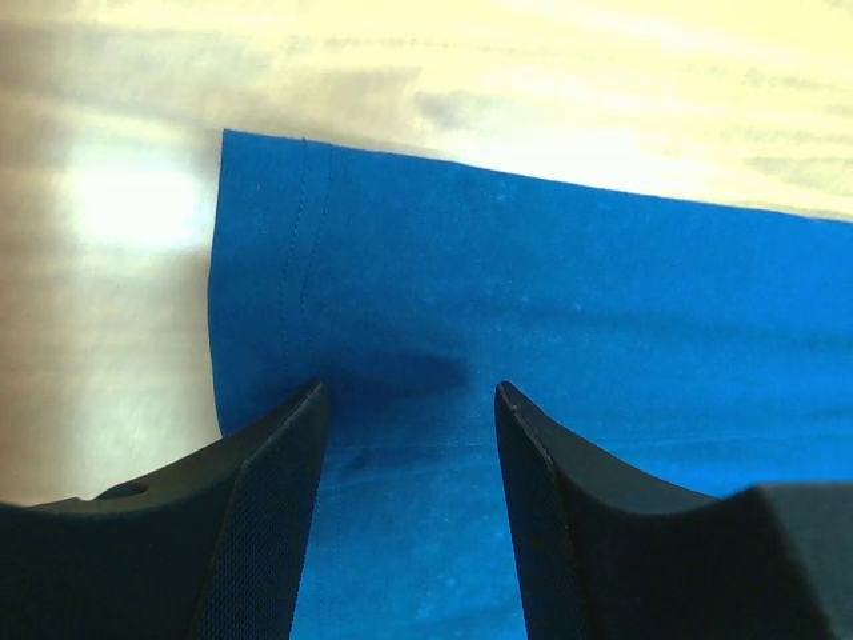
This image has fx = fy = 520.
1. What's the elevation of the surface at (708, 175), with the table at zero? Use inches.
0.0 inches
